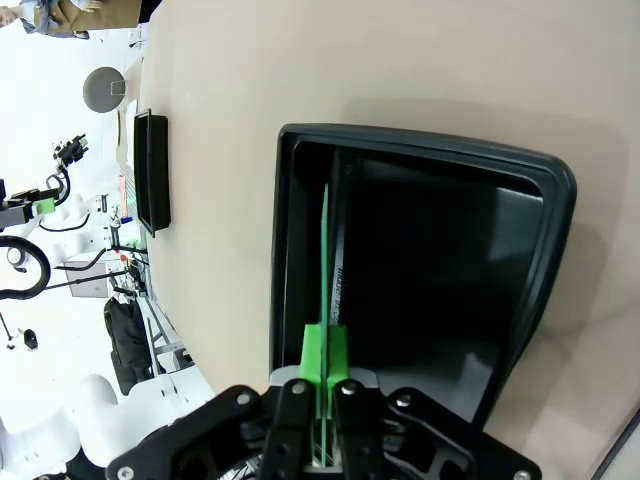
Input: Tell me whether the surface at <258, 193> is closer to the camera than the surface at <114, 189>. Return a boolean.
Output: true
Input: Quick one: how much further out is the surface at <268, 95> than the surface at <497, 117>, in centimetres?
Output: 12.0 cm
Input: Taking depth into account, what's the distance between the surface at <258, 193> and the surface at <477, 240>, in centimetres?
Output: 17.9 cm
Input: Any idea how far the surface at <30, 135> is from the surface at <268, 95>, in centimetres?
Output: 322.5 cm
Input: Is it the surface at <446, 150> or the surface at <30, 135> that's farther from the camera?
Output: the surface at <30, 135>
Input: Find the distance between the surface at <477, 240> and the camera. Answer in centimetres.
Output: 12.8 cm
